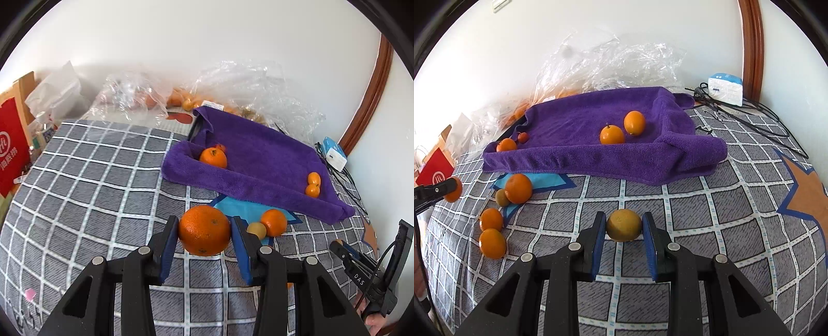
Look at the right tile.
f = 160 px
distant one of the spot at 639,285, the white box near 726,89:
the white box near 726,89
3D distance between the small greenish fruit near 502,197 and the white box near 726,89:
18.4 inches
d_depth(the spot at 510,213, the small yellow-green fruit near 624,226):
2.1 inches
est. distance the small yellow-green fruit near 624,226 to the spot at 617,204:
1.7 inches
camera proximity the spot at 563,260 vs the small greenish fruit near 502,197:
the spot at 563,260
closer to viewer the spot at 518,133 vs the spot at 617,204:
the spot at 617,204
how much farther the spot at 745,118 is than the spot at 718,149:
4.4 inches
